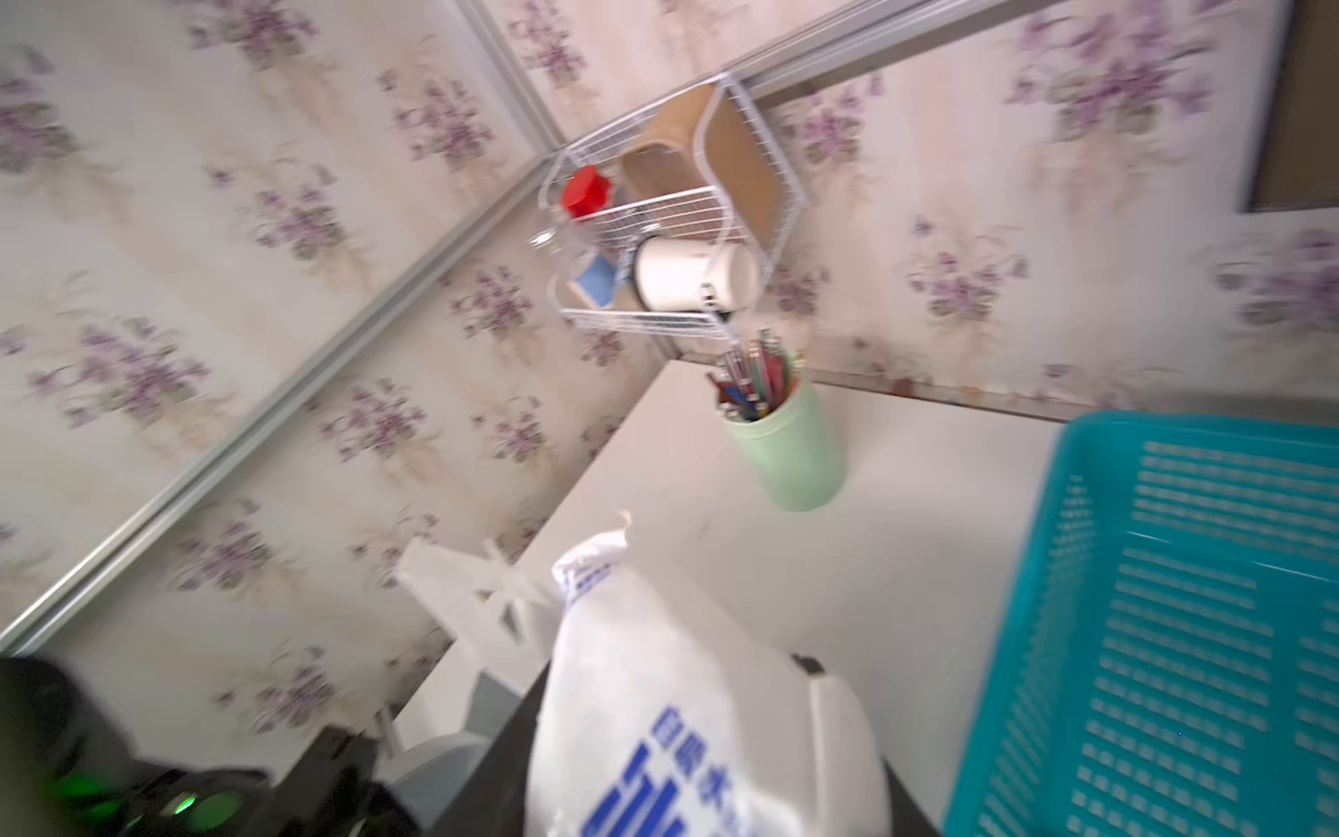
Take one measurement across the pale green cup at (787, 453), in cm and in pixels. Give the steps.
Physical size ≈ 9.4 cm
Edges: (757, 470), (833, 429)
Size in the image = √((833 - 757)² + (470 - 429)²) = 86 px
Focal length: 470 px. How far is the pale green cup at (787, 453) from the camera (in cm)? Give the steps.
Distance = focal length × physical size / size in the image = 470 × 9.4 / 86 = 51.4 cm
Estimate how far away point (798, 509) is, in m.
0.562
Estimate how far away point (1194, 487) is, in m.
0.344
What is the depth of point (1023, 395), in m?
0.538
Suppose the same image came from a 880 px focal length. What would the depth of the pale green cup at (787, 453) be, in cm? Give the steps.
Distance = focal length × physical size / size in the image = 880 × 9.4 / 86 = 96.2 cm
